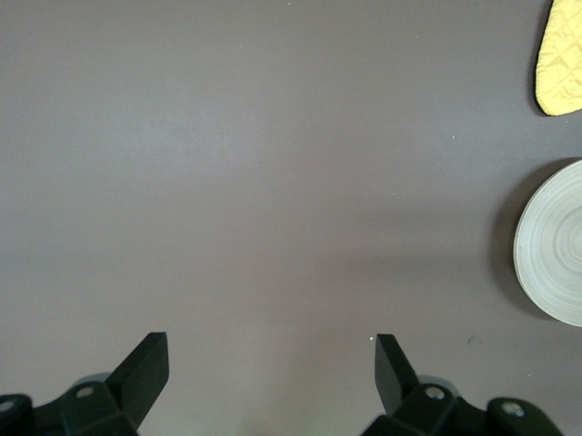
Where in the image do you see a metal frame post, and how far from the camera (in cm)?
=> not in the image
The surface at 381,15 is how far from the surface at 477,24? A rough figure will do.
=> 16 cm
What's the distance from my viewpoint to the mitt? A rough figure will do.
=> 57 cm
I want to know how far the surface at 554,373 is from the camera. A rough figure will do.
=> 67 cm
